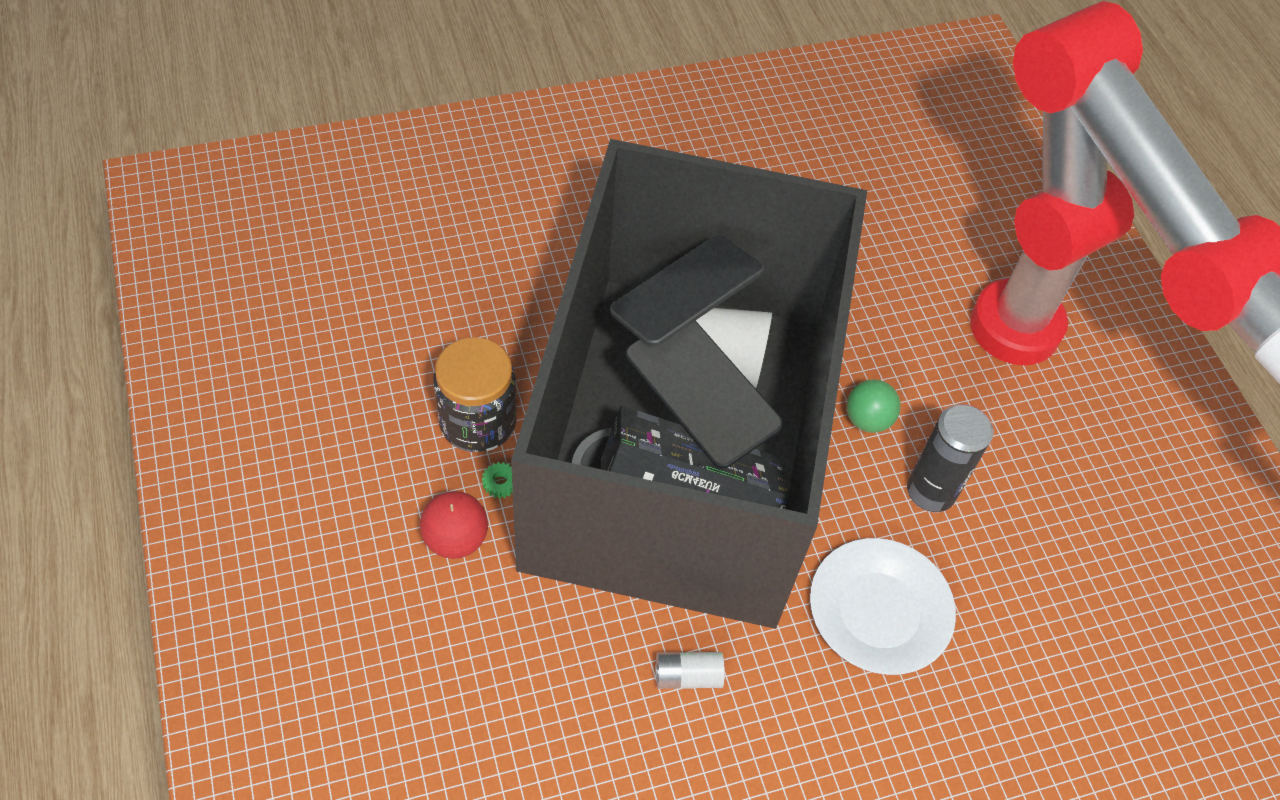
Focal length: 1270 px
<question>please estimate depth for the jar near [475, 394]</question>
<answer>1.2 m</answer>
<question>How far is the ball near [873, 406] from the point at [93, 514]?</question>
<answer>1.5 m</answer>
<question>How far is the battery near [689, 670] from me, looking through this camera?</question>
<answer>1.2 m</answer>
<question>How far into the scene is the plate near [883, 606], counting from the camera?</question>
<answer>1.2 m</answer>
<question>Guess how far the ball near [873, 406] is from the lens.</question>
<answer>1.3 m</answer>
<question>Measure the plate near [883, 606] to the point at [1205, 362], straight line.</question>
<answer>0.5 m</answer>
